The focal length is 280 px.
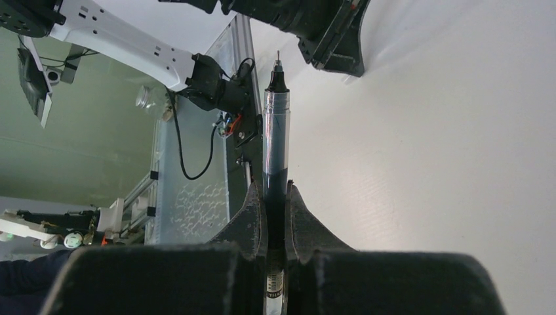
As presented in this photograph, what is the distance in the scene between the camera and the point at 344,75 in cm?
43.0

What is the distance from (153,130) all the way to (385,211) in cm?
98.0

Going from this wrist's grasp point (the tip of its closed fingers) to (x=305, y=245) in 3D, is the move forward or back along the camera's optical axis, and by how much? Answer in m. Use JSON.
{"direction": "back", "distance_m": 0.075}

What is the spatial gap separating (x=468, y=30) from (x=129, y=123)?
1844 millimetres

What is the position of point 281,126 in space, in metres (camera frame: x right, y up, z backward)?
(0.000, 0.011, -0.101)

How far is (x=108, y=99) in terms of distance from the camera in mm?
1632

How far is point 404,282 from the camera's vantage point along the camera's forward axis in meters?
0.032

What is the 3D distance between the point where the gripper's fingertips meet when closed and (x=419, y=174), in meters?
0.225

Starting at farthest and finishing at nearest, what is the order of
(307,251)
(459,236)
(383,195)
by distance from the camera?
1. (383,195)
2. (459,236)
3. (307,251)

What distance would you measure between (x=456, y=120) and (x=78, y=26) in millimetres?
488

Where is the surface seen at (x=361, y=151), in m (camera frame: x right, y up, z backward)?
(0.108, 0.008, -0.375)

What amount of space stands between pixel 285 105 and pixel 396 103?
0.975 feet

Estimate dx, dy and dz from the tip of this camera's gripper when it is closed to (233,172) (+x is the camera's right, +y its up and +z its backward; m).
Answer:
(-0.095, -0.013, -0.435)

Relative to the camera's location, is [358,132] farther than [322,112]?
No

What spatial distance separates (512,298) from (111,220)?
3.672ft

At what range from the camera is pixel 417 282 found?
0.032 meters

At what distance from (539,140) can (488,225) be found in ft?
0.280

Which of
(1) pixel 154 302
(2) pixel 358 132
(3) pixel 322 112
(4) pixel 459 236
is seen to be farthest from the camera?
(3) pixel 322 112

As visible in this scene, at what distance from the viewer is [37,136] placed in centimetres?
154.9

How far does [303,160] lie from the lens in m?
0.450

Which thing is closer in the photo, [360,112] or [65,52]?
[360,112]

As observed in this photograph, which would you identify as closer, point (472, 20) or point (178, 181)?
point (472, 20)

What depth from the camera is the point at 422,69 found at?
0.339 meters

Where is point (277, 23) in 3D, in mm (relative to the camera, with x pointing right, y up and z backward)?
(-3, 147, -309)

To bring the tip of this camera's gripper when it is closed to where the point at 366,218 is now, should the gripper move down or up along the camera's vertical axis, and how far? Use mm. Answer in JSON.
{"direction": "down", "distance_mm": 57}

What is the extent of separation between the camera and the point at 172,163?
849 millimetres

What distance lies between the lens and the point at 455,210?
0.911ft
